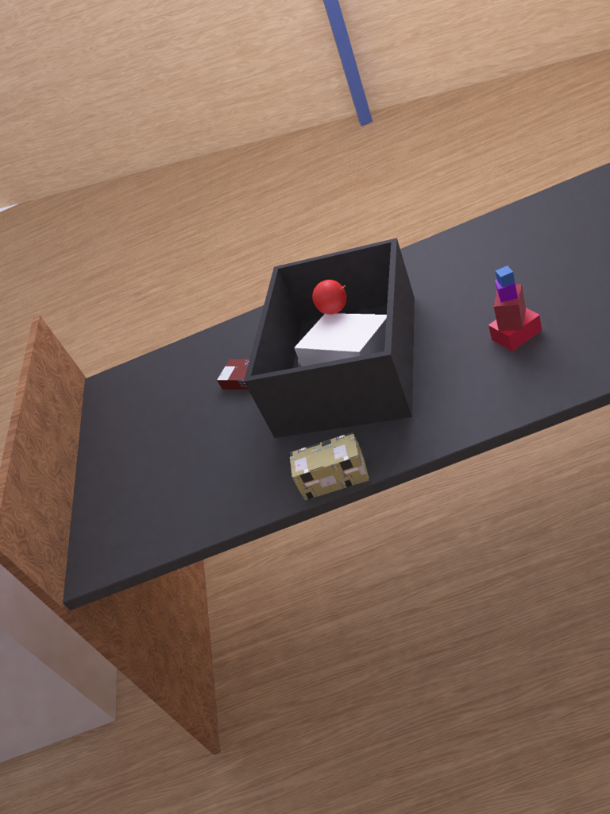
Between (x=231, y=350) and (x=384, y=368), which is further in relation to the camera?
(x=231, y=350)

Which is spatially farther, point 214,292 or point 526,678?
point 214,292

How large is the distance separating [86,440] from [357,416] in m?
0.71

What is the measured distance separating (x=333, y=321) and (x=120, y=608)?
0.81m

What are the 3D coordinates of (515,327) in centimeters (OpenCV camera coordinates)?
(42.4, -16.1, 142.2)

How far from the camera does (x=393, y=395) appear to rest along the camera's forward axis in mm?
1377

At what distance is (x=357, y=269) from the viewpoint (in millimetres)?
1640

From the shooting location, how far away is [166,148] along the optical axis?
502.3 centimetres

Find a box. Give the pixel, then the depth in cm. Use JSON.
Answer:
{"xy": [342, 338], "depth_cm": 146.8}

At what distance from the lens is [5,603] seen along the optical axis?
5.694 feet

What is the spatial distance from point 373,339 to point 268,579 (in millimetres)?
1045

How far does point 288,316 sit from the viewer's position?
1.68 metres

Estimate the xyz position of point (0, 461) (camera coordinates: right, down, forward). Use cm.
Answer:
(-136.7, 24.4, 316.0)

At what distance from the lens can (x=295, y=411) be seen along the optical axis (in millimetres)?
1442

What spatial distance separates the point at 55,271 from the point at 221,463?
3391 mm

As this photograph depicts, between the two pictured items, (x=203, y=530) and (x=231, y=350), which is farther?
(x=231, y=350)

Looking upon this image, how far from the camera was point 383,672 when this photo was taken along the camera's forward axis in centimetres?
185.9

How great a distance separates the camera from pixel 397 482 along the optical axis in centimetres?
133.5
